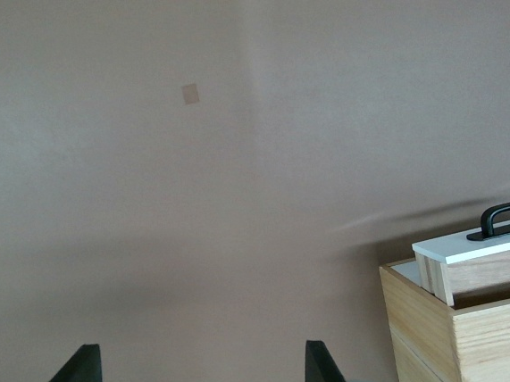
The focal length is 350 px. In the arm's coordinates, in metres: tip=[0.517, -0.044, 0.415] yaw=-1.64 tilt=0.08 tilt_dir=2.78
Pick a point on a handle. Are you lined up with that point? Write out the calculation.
Handle: at (487, 219)
Going straight down, the gripper lands at: (226, 214)
Offset right in the image ≈ 0.324 m
Offset up in the image ≈ 0.011 m
Image right, in the arm's axes = (cos(yaw), sin(yaw)) = (cos(-1.64), sin(-1.64)) = (-0.069, -0.998)
Image up, in the arm's axes = (-sin(yaw), cos(yaw)) = (0.998, -0.069)
Move = offset right × image right + offset up × image up = 0.324 × (-0.069, -0.998) + 0.011 × (0.998, -0.069) = (-0.011, -0.324) m
Goal = tip + move = (0.517, -0.044) + (-0.011, -0.324) = (0.506, -0.368) m
Distance to move = √((-0.011)² + (-0.324)²) = 0.324 m
Lined up (within 0.02 m)? 0.324 ≥ 0.02, so no
